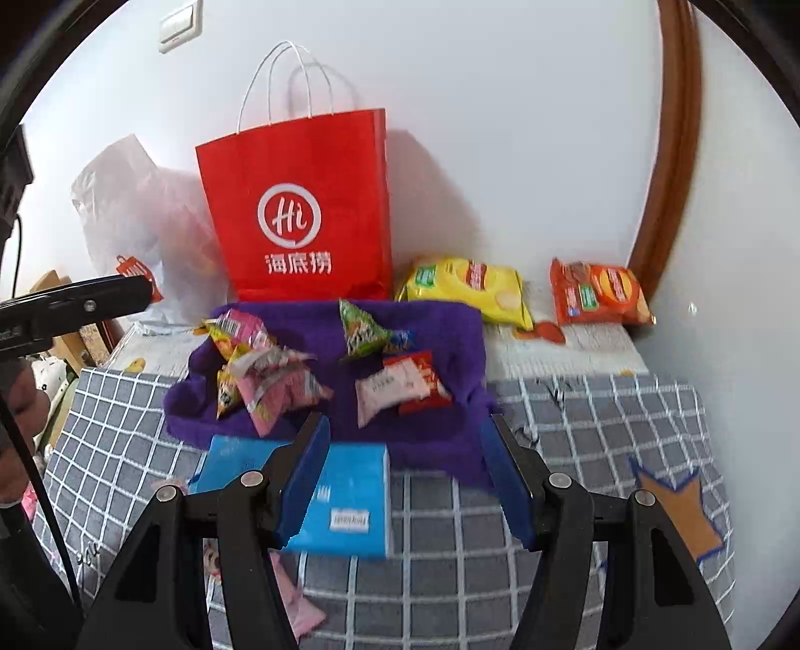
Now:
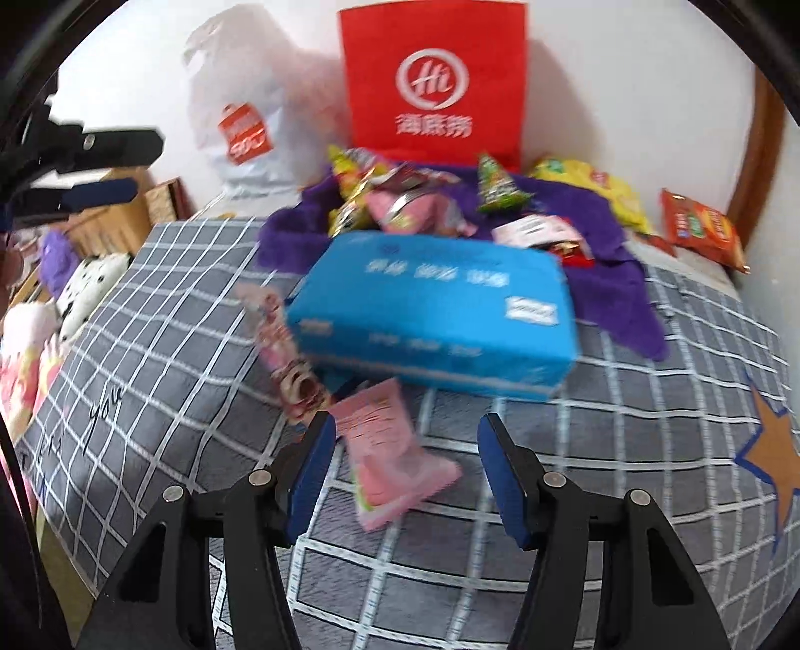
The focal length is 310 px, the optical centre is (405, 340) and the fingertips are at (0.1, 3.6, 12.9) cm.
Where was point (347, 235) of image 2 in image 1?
[220, 439]
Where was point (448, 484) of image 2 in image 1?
[317, 622]
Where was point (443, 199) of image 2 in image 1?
[298, 374]
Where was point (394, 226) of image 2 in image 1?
[258, 414]
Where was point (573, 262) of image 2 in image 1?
[430, 405]
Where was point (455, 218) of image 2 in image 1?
[314, 386]
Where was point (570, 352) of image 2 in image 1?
[380, 550]
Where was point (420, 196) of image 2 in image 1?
[275, 383]
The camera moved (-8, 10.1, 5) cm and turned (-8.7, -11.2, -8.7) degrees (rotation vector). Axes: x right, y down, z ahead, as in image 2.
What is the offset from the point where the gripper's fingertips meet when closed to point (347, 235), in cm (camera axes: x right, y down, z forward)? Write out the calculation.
Same point in image 1: (220, 439)
Lens distortion: too large to triangulate
Estimated depth ≈ 20.2 cm
Right of the camera ≈ -4.0 cm
Down from the camera ≈ -7.3 cm
From the fingertips = (right, down, depth) − fingertips = (-4.0, -7.3, 20.2) − (0.1, 3.6, 12.9) = (-4.1, -10.9, 7.3) cm
If I closed now, would that point be between the fingertips? no
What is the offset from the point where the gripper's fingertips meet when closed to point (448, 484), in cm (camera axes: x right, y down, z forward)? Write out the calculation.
Same point in image 1: (317, 622)
Lens distortion: too large to triangulate
Estimated depth ≈ 13.8 cm
Right of the camera ≈ 2.1 cm
Down from the camera ≈ 7.0 cm
From the fingertips = (right, down, depth) − fingertips = (2.1, 7.0, 13.8) − (0.1, 3.6, 12.9) = (2.0, 3.4, 0.9) cm
If I closed now, would that point be between the fingertips? no
